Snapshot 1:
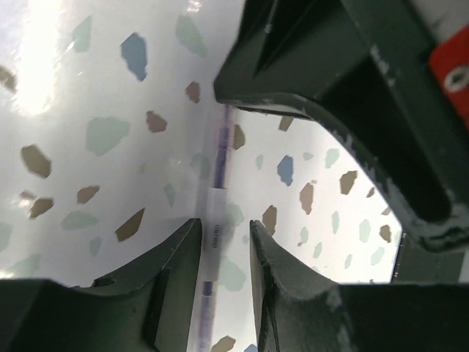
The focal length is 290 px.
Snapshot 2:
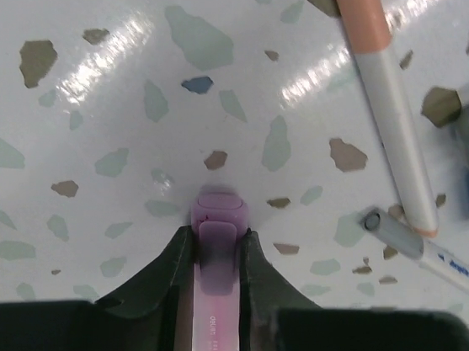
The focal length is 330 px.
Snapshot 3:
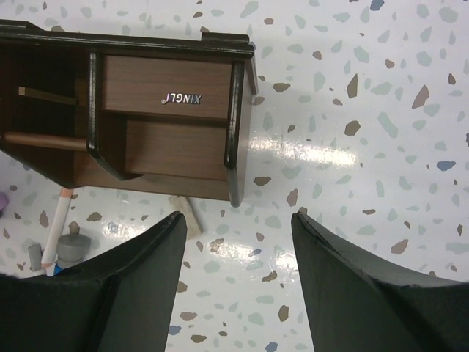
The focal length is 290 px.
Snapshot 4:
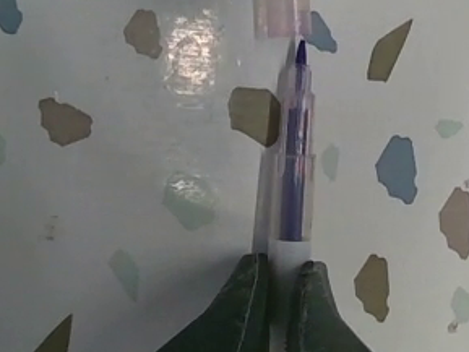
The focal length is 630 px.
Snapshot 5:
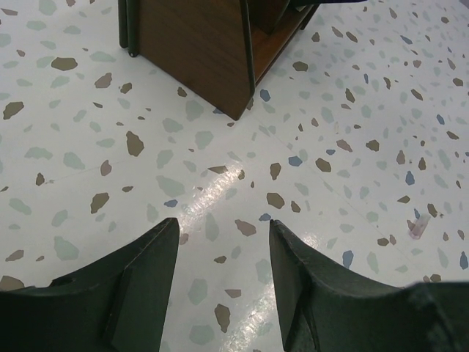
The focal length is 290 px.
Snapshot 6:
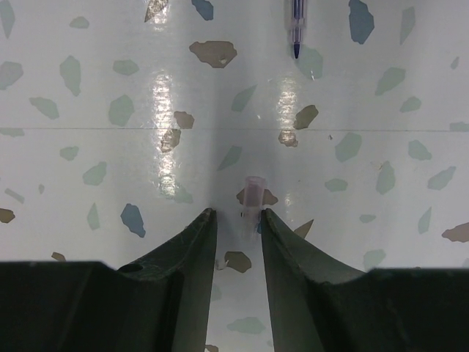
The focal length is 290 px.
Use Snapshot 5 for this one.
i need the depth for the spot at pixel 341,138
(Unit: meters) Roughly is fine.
0.32 m

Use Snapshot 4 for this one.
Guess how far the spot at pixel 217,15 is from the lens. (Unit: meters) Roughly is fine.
0.14 m

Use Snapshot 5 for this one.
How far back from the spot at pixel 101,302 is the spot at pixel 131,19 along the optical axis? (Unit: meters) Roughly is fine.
0.18 m

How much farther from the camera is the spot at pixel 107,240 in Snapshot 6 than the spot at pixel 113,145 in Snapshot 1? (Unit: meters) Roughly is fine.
0.03 m

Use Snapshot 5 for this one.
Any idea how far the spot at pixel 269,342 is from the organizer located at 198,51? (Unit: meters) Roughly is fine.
0.25 m

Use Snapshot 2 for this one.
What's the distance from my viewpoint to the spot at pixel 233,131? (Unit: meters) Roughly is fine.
0.13 m

